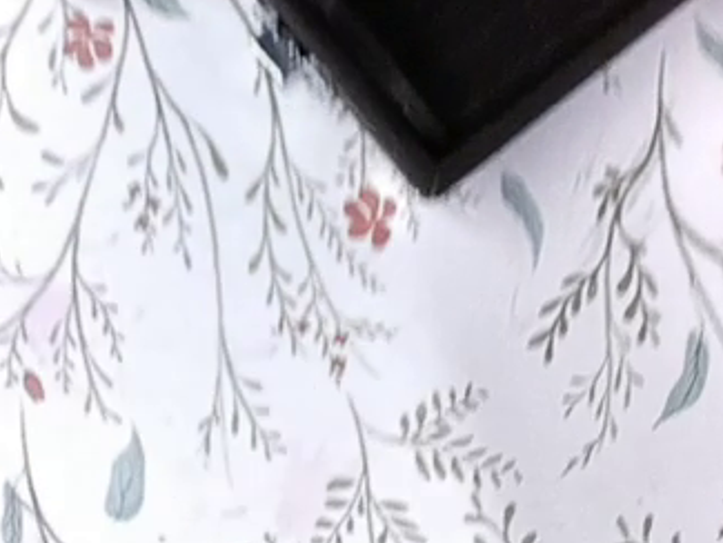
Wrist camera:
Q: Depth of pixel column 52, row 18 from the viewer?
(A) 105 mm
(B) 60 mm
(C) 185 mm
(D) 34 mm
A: (C) 185 mm
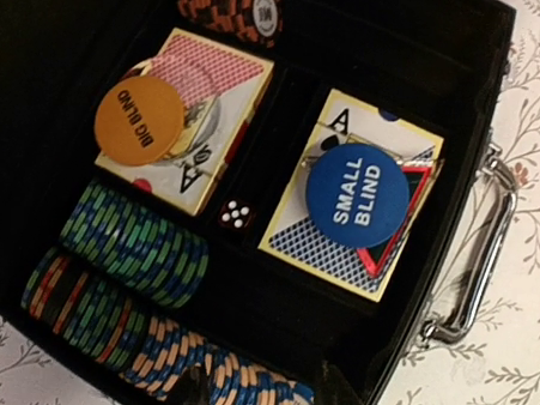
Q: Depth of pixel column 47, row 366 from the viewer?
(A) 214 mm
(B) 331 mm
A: (A) 214 mm
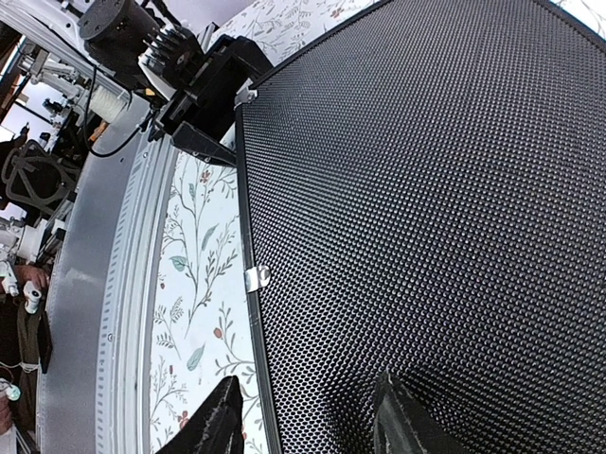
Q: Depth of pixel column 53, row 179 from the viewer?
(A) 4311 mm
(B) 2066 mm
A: (B) 2066 mm
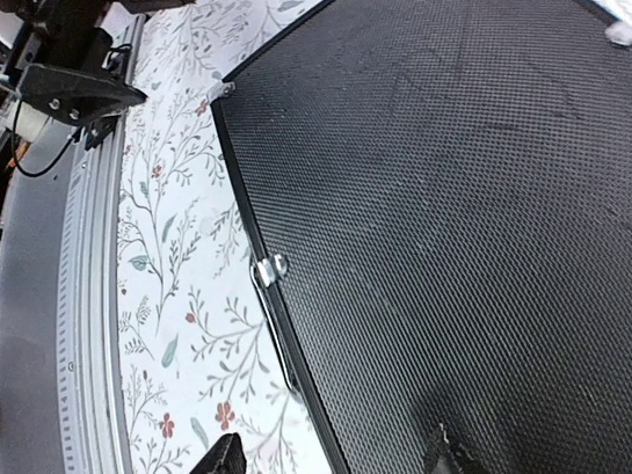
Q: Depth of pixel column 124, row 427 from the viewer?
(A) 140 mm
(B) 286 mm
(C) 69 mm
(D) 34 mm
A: (B) 286 mm
